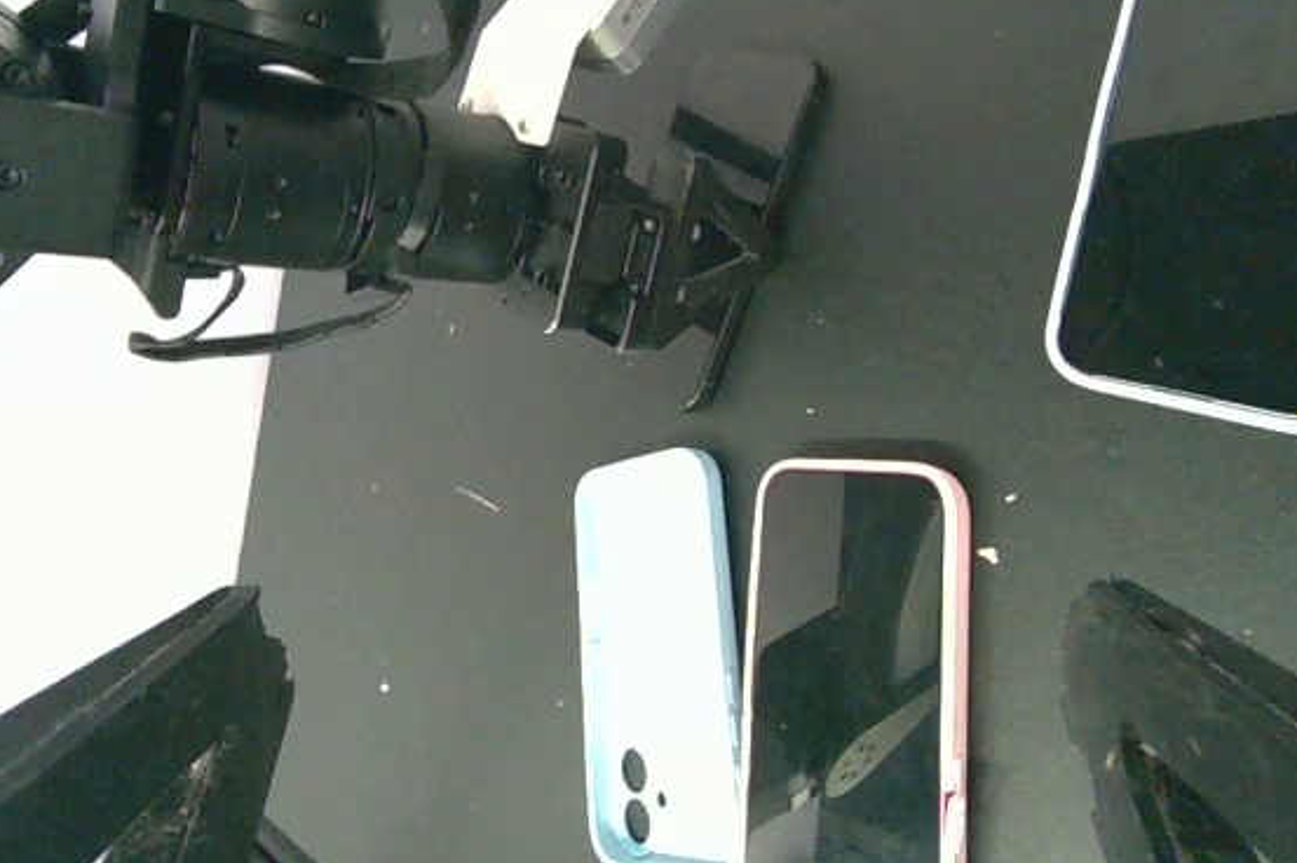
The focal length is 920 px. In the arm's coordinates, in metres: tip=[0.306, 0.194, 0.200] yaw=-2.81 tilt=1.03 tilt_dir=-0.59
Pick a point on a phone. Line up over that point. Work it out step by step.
Phone: at (857, 613)
Going straight down, the gripper lands at: (1229, 607)
Offset right in the image ~ -0.102 m
Offset up in the image ~ -0.002 m
Image right, in the arm's axes = (cos(yaw), sin(yaw)) = (cos(-2.81), sin(-2.81)) = (-0.946, -0.326)
Image up, in the arm's axes = (-sin(yaw), cos(yaw)) = (0.326, -0.946)
Move = offset right * image right + offset up * image up = -0.102 * (-0.946, -0.326) + (-0.002) * (0.326, -0.946) = (0.096, 0.035) m
Goal = tip + move = (0.306, 0.194) + (0.096, 0.035) = (0.402, 0.229) m
Length of the move = sqrt(0.096**2 + 0.035**2) = 0.102 m
Already lined up (within 0.02 m)? 0.102 >= 0.02, so no
